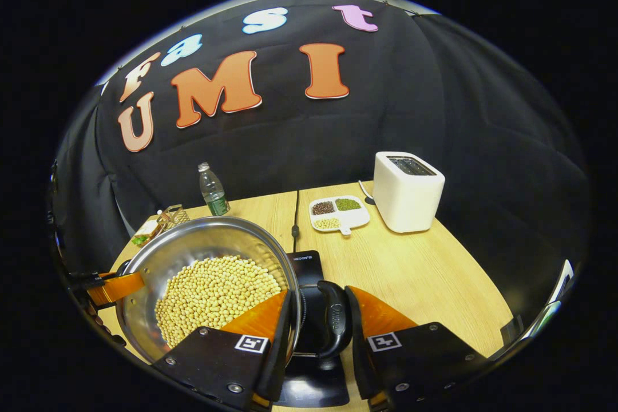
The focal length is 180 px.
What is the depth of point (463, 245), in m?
0.671
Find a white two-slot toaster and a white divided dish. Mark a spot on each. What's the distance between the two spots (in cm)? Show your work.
White two-slot toaster: pixel (407, 179), depth ~ 33.6 cm
White divided dish: pixel (353, 218), depth ~ 48.0 cm
Offset in the image plane ~ 12.7 cm
Depth offset = 48.0 - 33.6 = 14.4 cm
Straight-line distance = sqrt(offset in the image plane**2 + depth offset**2) = sqrt(12.7**2 + 14.4**2) = 19.2 cm
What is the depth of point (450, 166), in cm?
66.8
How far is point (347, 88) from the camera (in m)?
0.538
